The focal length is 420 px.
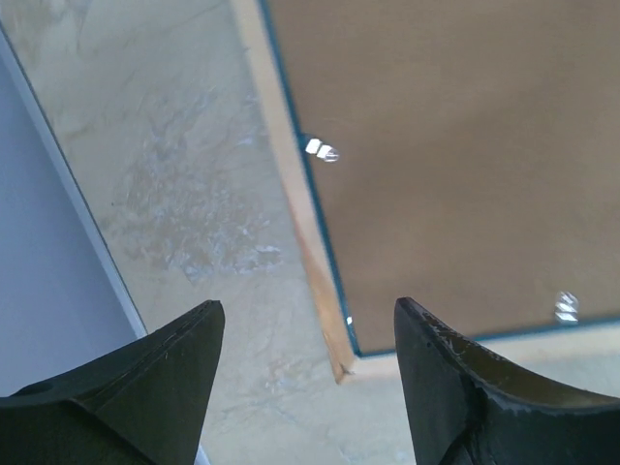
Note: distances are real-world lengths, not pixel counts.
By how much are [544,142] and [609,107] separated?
0.032 metres

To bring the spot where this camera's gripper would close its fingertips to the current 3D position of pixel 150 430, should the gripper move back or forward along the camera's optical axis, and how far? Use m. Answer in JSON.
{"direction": "back", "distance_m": 0.061}

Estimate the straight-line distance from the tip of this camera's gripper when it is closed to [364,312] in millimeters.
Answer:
109

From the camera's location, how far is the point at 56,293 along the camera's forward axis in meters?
0.301

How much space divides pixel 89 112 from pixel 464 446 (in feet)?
0.974

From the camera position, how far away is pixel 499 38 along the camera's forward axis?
200 mm

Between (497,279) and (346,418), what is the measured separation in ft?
0.432

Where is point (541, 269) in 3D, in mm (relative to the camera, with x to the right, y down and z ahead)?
(123, 20, 214)

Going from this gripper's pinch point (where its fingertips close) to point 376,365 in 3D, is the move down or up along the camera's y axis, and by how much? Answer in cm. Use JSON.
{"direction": "down", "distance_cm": 5.6}

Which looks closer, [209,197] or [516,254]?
[516,254]

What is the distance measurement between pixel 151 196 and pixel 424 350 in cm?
22.9

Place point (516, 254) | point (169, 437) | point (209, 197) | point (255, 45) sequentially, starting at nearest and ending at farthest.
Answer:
point (169, 437), point (516, 254), point (255, 45), point (209, 197)

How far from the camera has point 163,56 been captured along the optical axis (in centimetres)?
25.8

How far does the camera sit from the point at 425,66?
0.213 metres

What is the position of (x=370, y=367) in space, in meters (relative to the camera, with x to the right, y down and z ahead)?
(0.038, 0.084, 0.255)

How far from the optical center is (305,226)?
0.251 metres

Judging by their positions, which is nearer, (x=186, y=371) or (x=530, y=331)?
(x=186, y=371)

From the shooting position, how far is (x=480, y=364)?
8.4 cm

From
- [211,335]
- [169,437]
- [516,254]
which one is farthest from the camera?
[516,254]

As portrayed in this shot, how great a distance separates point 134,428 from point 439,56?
20.8cm

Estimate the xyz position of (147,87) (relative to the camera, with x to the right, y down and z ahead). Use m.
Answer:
(-0.101, -0.091, 0.266)

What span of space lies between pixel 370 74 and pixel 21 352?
10.64 inches

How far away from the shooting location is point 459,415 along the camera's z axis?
2.99 inches

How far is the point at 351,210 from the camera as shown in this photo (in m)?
0.240

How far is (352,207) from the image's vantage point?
24.0cm

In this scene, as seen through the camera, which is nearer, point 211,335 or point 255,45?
point 211,335

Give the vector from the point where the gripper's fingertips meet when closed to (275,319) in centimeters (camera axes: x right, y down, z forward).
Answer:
(-2.2, 2.9, 12.1)
